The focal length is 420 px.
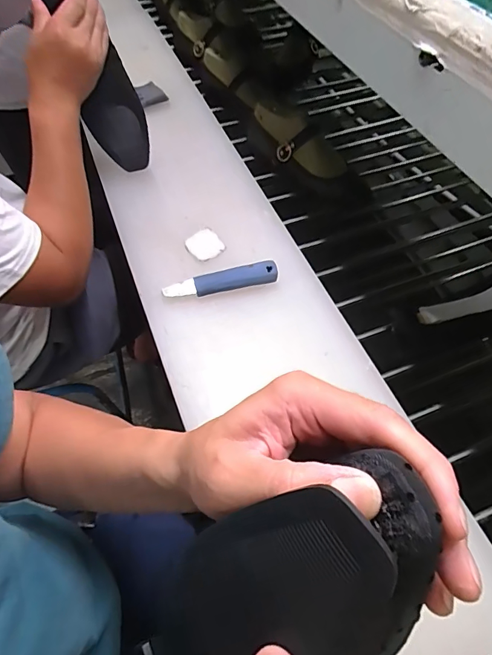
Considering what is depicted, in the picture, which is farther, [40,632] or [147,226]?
[147,226]

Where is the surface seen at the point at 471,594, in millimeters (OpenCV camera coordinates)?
(87, 104, 167)

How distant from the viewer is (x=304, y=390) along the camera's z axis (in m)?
0.212

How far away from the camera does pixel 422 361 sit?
61.2 centimetres

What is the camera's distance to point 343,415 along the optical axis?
0.197 m

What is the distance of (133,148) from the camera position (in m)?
0.731

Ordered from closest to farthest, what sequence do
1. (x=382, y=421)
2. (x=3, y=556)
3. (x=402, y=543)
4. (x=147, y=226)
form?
(x=402, y=543) → (x=382, y=421) → (x=3, y=556) → (x=147, y=226)

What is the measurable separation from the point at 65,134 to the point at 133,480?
46.1cm

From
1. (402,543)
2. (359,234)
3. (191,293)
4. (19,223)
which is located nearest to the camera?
(402,543)

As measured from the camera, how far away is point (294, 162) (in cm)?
76.5

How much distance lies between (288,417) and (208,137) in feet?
2.428

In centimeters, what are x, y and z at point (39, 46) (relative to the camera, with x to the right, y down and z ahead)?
(-26.2, -35.7, 53.0)

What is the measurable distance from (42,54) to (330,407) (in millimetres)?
592

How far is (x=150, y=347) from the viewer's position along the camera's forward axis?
50.99 inches

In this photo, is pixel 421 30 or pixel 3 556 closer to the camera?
pixel 3 556

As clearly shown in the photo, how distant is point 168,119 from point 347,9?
0.467 meters

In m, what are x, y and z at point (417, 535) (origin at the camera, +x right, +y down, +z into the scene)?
(0.065, 0.078, 0.162)

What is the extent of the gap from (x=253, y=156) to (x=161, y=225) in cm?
30.0

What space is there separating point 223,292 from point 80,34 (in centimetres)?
35.8

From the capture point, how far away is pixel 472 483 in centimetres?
72.9

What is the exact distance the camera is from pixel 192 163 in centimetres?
76.2

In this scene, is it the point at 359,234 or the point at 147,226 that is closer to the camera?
the point at 147,226

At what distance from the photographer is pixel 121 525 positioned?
0.508m
